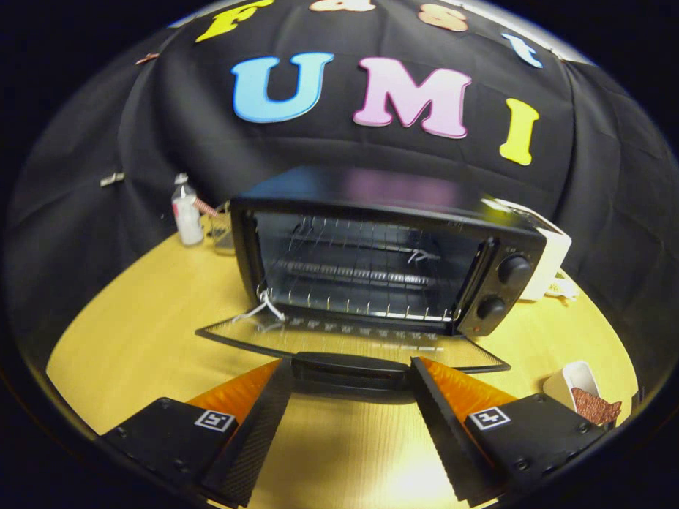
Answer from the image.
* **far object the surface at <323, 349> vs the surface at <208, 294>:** the surface at <208, 294>
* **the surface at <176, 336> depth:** 27 cm
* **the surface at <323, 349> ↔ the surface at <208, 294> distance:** 23 cm
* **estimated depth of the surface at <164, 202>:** 69 cm
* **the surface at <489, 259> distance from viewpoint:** 21 cm
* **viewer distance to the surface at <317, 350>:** 27 cm
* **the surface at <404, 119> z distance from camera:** 60 cm
